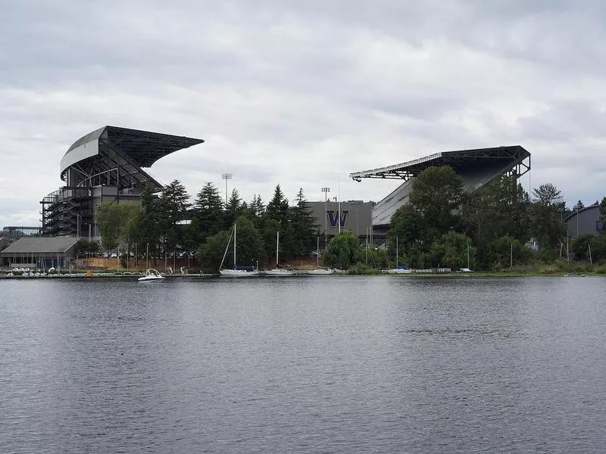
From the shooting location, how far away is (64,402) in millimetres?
25969

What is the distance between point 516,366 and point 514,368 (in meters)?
0.43

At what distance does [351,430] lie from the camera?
22031 millimetres

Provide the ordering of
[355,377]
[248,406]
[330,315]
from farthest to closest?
[330,315], [355,377], [248,406]

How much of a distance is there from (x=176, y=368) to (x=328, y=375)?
7.02m

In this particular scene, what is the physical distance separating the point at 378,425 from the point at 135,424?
7578mm

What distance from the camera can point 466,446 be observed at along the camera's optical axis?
2041cm

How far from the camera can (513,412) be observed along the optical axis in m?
24.3

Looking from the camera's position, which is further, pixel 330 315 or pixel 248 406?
pixel 330 315

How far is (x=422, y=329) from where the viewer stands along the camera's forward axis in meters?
47.2

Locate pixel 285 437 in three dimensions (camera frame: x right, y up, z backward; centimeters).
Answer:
(-52, -615, -2127)

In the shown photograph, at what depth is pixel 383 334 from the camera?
44656 mm

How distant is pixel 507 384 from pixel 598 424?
6471 millimetres

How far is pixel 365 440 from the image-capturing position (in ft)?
68.9

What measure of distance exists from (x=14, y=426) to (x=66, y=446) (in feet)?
9.72

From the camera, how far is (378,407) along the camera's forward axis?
24891 mm

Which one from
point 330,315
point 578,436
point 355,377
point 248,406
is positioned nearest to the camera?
point 578,436

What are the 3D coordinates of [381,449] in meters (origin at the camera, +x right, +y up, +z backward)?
(2.17, -6.15, -20.19)

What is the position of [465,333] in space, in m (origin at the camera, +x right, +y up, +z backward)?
(10.09, -6.61, -45.28)

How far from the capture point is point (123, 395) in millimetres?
26953

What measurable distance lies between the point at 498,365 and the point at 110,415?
17.8 metres

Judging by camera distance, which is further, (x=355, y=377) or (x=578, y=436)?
(x=355, y=377)

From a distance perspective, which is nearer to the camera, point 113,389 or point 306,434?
point 306,434
